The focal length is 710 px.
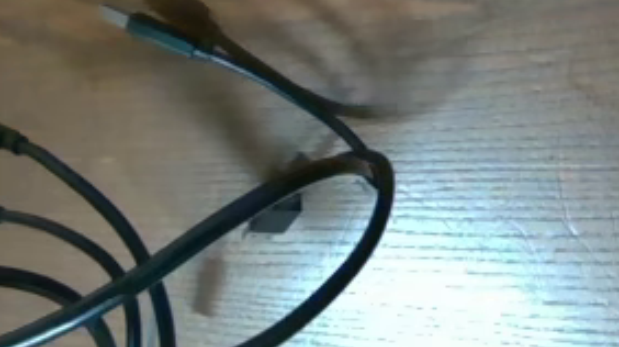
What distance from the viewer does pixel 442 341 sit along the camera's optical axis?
285 millimetres

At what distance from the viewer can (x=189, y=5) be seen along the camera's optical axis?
0.918 feet

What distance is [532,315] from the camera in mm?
270

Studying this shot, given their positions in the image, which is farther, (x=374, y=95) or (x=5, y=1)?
(x=5, y=1)

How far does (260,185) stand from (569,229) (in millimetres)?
119

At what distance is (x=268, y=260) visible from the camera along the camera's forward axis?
30.1 cm

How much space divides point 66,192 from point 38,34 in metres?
0.072

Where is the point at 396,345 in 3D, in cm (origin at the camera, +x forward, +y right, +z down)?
(29.3, 3.5, 6.9)

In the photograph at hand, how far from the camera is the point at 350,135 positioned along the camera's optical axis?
27.3 centimetres

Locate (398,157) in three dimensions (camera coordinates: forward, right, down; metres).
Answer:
(0.270, 0.034, -0.007)

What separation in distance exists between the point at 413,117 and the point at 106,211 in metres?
0.143

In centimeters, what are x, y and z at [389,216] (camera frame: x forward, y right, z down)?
(27.6, 3.1, 1.6)

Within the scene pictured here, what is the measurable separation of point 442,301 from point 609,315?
0.061 meters

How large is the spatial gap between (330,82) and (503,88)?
6.4cm

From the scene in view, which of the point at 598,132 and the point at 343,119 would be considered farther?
the point at 343,119

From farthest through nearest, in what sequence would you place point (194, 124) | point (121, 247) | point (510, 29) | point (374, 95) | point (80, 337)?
1. point (80, 337)
2. point (121, 247)
3. point (194, 124)
4. point (374, 95)
5. point (510, 29)

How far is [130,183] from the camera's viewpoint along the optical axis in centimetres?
31.2

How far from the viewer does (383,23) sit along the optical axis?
25.7 centimetres

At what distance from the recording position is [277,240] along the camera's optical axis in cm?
29.7

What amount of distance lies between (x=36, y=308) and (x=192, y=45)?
0.529 ft

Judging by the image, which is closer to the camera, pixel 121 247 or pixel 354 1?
pixel 354 1

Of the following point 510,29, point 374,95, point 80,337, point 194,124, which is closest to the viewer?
point 510,29

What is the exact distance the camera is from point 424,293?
282 mm
